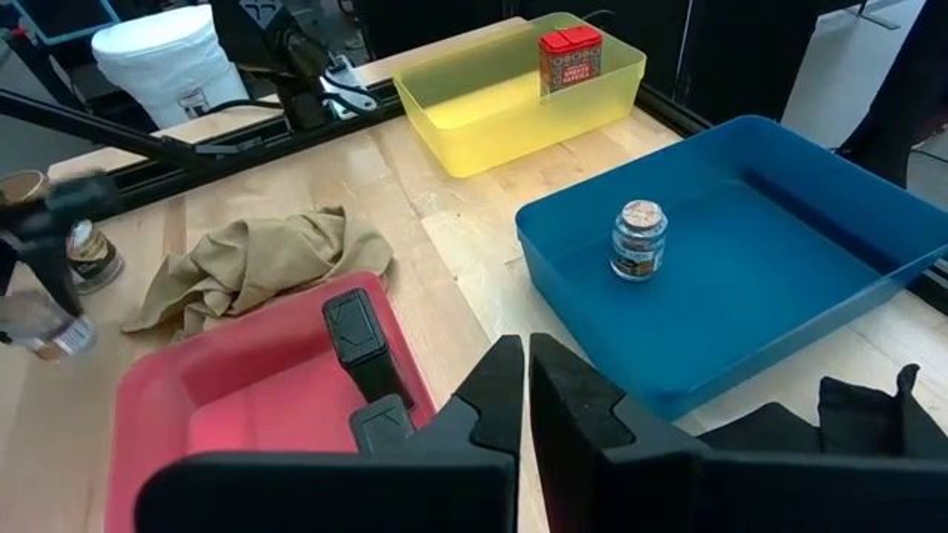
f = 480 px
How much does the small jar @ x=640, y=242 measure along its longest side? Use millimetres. 66 mm
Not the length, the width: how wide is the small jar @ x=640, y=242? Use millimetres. 39 mm
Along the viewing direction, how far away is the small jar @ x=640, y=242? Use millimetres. 366 mm
